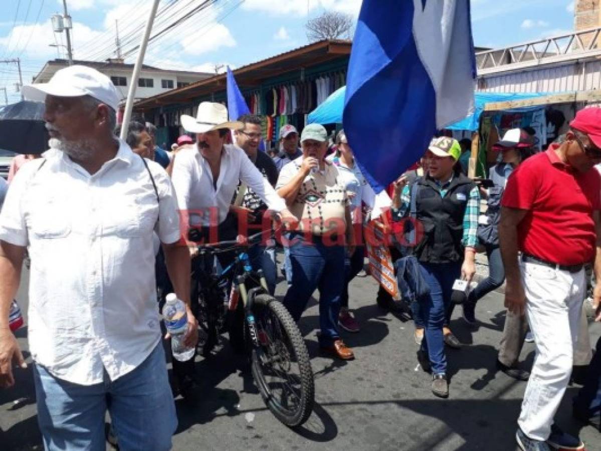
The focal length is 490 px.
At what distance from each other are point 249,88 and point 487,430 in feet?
43.2

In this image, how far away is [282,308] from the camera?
126 inches

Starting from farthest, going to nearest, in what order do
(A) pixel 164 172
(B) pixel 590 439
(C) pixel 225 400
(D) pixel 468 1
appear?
1. (C) pixel 225 400
2. (B) pixel 590 439
3. (D) pixel 468 1
4. (A) pixel 164 172

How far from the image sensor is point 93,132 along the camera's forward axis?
1.86 meters

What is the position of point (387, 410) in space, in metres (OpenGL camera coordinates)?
(0.59, -1.25, -3.33)

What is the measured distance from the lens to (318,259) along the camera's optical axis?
12.8 feet

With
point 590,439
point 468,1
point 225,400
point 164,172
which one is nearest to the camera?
point 164,172

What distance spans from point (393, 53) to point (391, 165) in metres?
0.54

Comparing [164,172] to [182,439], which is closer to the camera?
[164,172]

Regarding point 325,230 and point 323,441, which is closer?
point 323,441

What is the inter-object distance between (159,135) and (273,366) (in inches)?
883

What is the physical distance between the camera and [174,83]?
5981 centimetres

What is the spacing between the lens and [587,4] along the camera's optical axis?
61.3 ft

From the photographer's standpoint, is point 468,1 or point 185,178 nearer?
point 468,1

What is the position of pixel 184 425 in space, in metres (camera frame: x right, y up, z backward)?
(-0.75, -1.29, -3.19)

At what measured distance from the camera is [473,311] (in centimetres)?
484

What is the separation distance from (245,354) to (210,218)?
3.74 ft

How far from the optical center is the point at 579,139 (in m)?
2.55

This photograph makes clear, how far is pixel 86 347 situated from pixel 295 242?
227 centimetres

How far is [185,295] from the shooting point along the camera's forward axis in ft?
7.39

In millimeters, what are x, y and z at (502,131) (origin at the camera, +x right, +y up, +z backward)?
(3842, 1797, -9375)

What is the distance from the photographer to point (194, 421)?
323 centimetres

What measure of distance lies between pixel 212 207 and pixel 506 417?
247 centimetres
